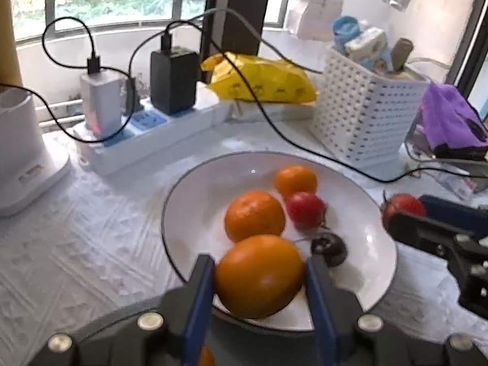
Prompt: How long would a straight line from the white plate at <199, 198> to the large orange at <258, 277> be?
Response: About 5.8 in, straight-line.

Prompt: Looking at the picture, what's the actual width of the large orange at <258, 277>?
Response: roughly 1.4 in

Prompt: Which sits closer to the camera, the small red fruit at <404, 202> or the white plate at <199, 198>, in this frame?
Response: The small red fruit is in front.

